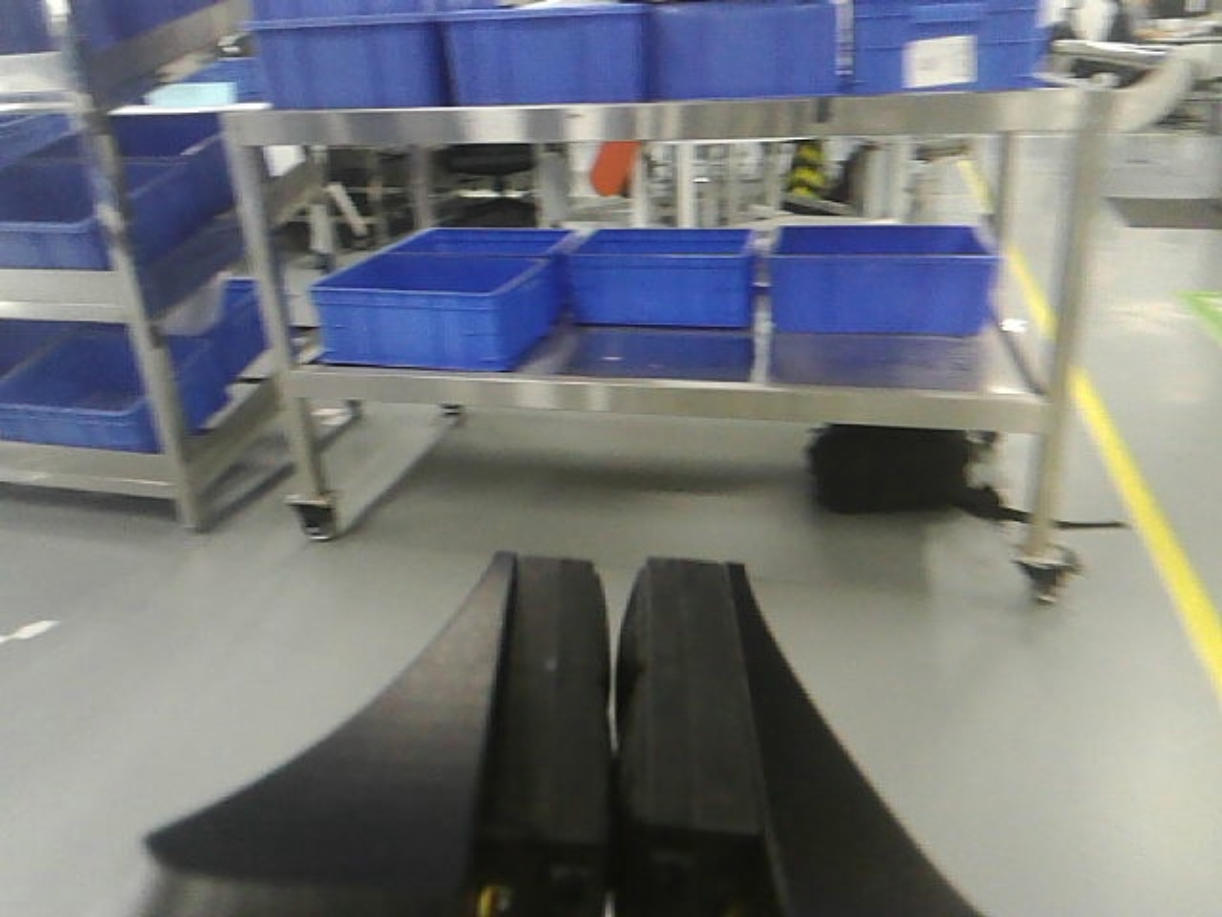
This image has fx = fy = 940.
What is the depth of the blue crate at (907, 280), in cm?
180.8
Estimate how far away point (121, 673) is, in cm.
163.9
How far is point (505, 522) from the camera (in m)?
2.05
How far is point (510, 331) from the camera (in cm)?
186.6
